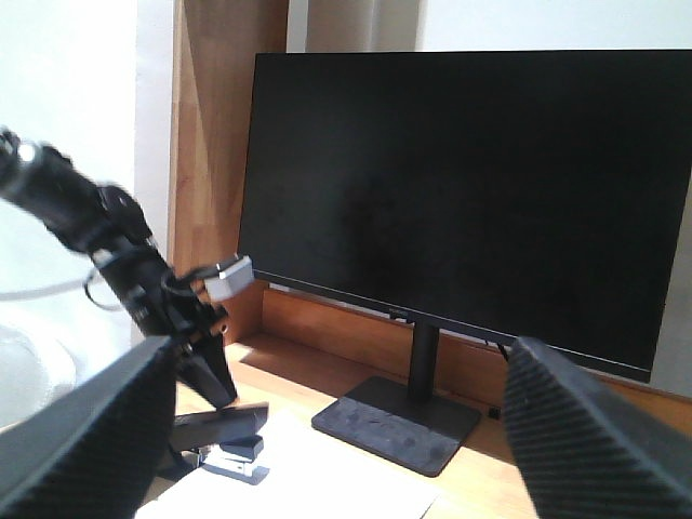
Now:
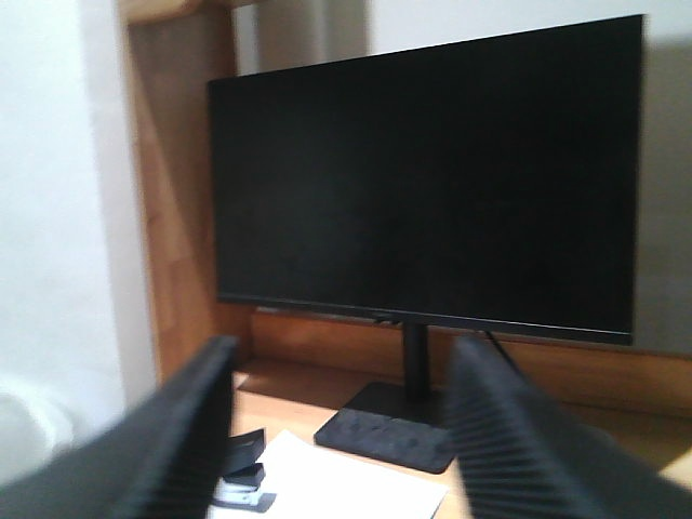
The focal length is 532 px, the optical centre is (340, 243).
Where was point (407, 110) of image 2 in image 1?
[455, 111]
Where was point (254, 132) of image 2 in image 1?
[297, 110]
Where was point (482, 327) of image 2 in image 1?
[496, 339]
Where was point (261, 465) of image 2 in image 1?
[260, 438]
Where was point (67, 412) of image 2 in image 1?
[72, 354]
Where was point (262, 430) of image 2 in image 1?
[266, 404]
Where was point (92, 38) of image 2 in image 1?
out of view
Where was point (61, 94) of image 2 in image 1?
[110, 44]
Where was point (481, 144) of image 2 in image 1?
[526, 156]
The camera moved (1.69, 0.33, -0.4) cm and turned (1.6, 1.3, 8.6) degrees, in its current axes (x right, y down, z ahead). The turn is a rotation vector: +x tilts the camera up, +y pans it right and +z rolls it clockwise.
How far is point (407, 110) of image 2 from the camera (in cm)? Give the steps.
Same point in image 1: (455, 111)
Lens distortion: small
Corrected for the turn = (455, 111) rotated by (-1.6, -1.3, -8.6) degrees = (422, 113)
Shift in x = 422 - 407 = 15 px
Pixels from centre = 422 - 340 = 82 px
Depth = (focal length × move right - pixels from centre × move ahead) / shift = (532 × 1.69 - 82 × (-0.4)) / 15 = (899.08 - (-32.8)) / 15 = 931.88 / 15 = 62.1 cm
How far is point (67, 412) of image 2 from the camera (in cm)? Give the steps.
Same point in image 1: (72, 354)
Lens distortion: small
Corrected for the turn = (72, 354) rotated by (-1.6, -1.3, -8.6) degrees = (76, 412)
Shift in x = 76 - 67 = 9 px, too small to triangulate
Depth ≈ 89.5 cm
